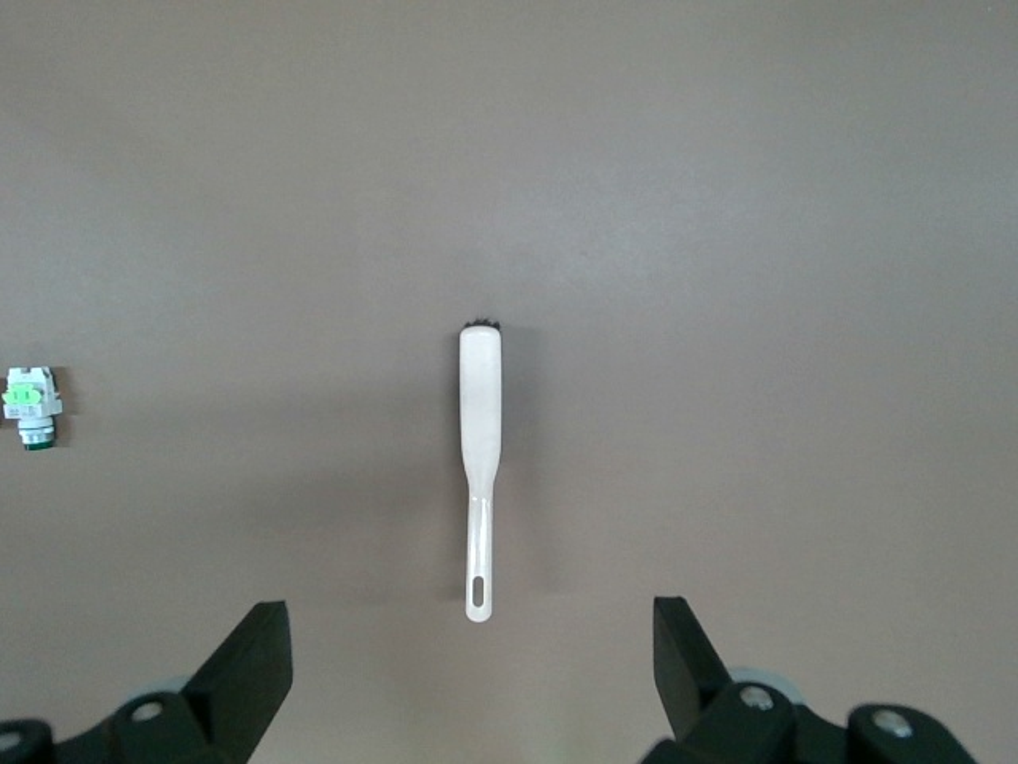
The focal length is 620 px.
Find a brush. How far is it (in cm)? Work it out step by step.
Position in the image: (479, 338)
Endpoints: (481, 320), (481, 621)
Size in pixels = 621 - 320 = 301 px
Real size ≈ 29.8 cm
Depth = focal length * real size / size in pixels = 620 * 29.8 / 301 = 61.4 cm
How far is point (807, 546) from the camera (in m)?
0.649
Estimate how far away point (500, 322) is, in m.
0.621
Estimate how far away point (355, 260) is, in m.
0.613
